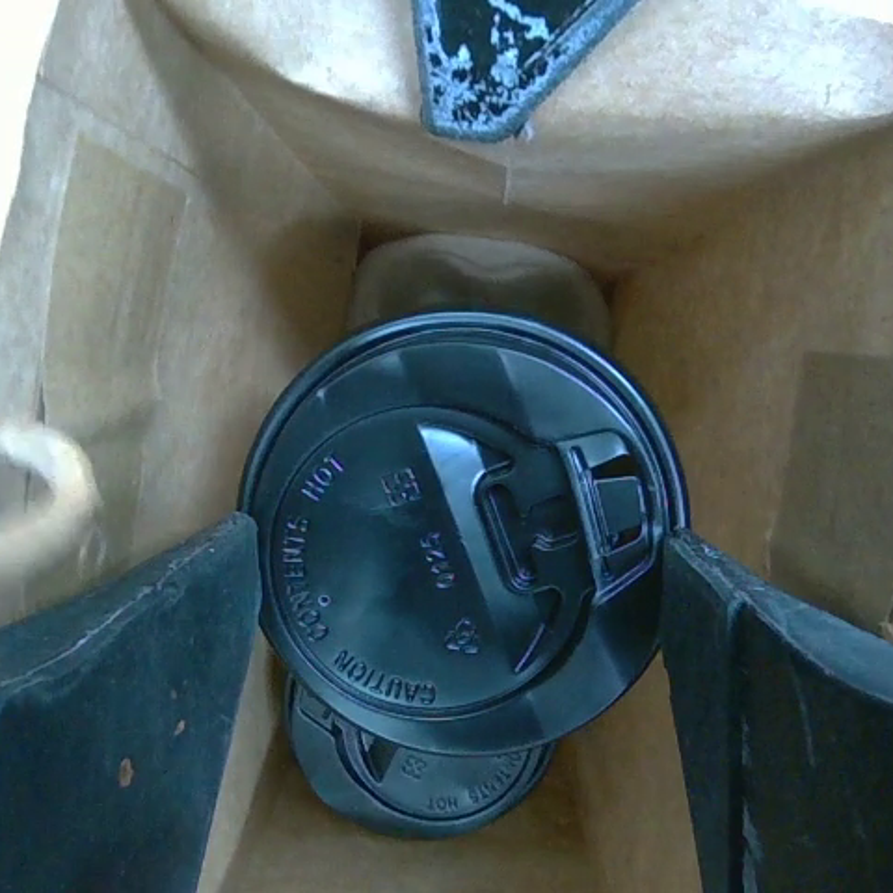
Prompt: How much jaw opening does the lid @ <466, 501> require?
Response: 7.3 centimeters

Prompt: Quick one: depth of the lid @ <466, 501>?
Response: 14.3 centimeters

